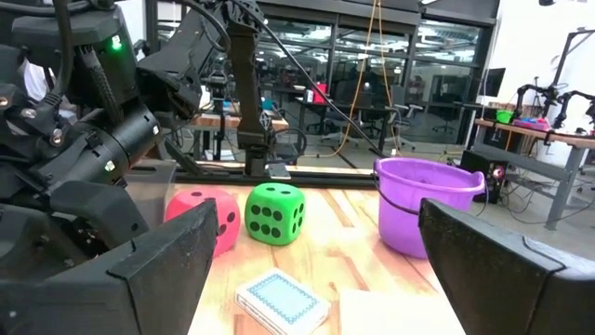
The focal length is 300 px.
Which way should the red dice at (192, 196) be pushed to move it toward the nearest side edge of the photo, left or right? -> left
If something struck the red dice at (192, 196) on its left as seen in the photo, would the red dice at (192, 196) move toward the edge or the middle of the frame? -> the middle
